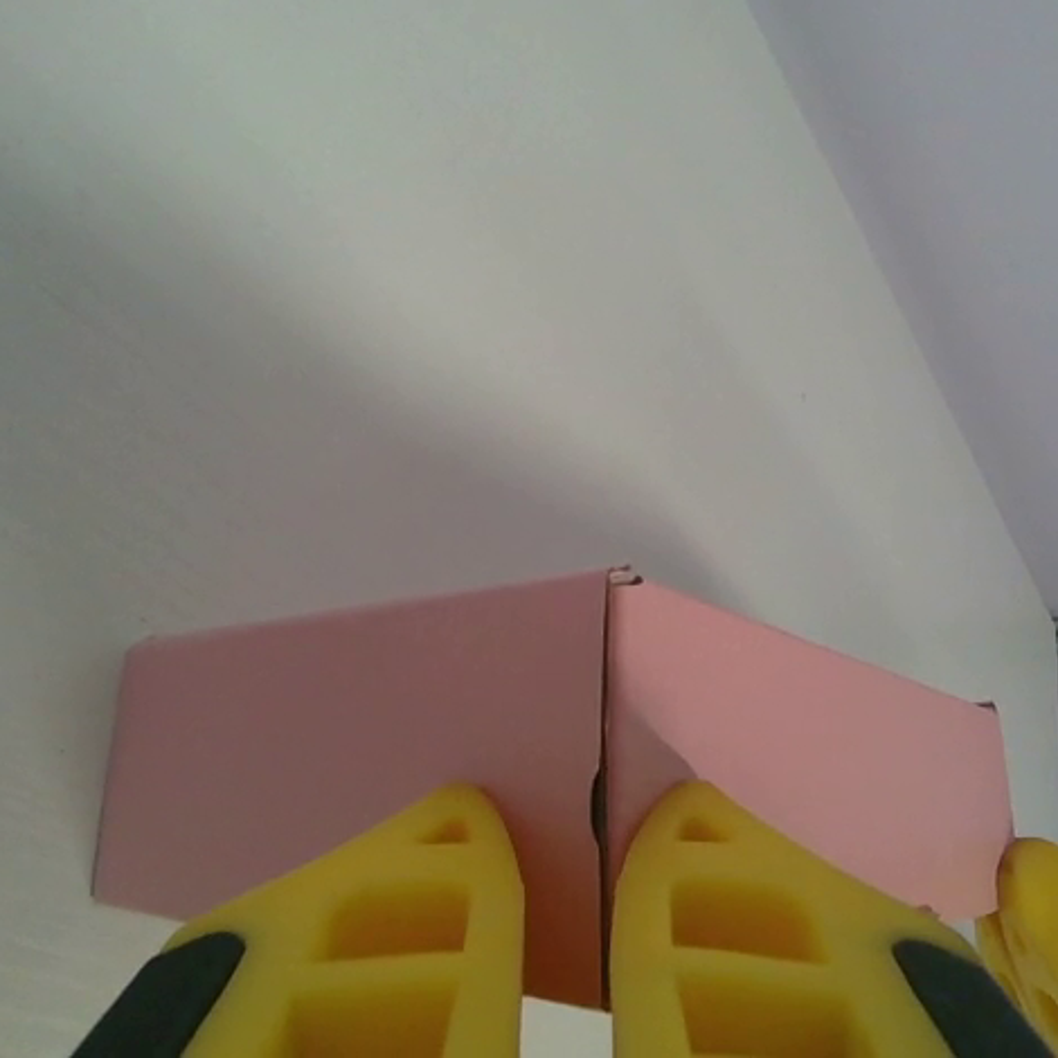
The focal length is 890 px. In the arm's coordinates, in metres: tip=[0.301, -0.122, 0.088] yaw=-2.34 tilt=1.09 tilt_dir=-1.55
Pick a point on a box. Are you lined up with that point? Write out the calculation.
Box: at (370, 743)
Spot straight below the gripper: (163, 799)
Error right in the image ~ -0.009 m (measured parallel to the ground, though from here the point appears right of the landing spot)
Error up in the image ~ 0.011 m
Image right, in the arm's axes = (cos(yaw), sin(yaw)) = (cos(-2.34), sin(-2.34)) = (-0.696, -0.718)
Image up, in the arm's axes = (-sin(yaw), cos(yaw)) = (0.718, -0.696)
Move = error right * image right + error up * image up = -0.009 * (-0.696, -0.718) + 0.011 * (0.718, -0.696) = (0.014, -0.001) m
Target = tip + move = (0.301, -0.122) + (0.014, -0.001) = (0.315, -0.123) m
Length of the move = sqrt(0.014**2 + (-0.001)**2) = 0.014 m
Lined up (within 0.02 m)? 0.014 < 0.02, so yes
